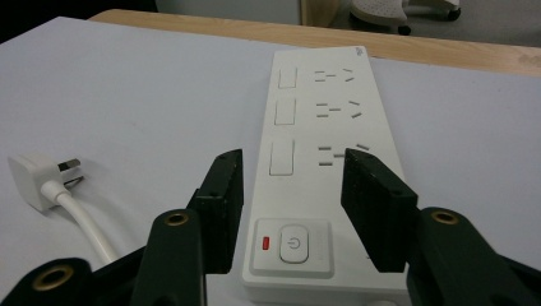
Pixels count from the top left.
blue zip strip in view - 0
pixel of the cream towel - no cream towel in view
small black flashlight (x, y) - no small black flashlight in this image
